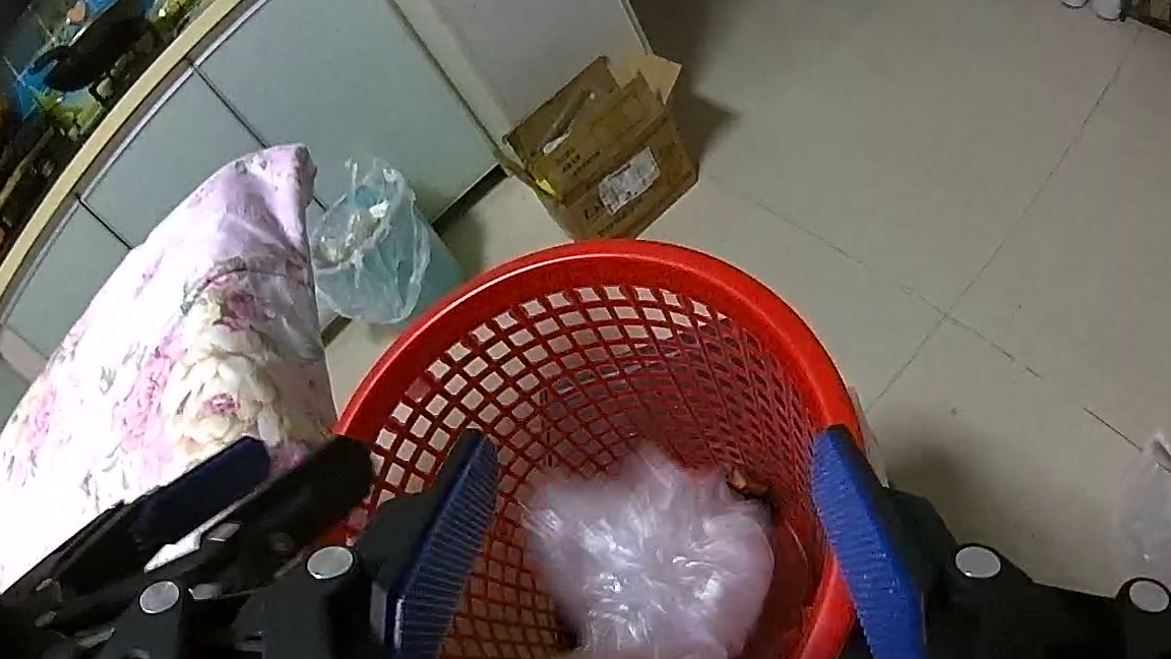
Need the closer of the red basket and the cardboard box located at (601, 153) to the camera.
Pretty sure it's the red basket.
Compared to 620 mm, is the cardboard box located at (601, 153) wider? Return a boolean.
False
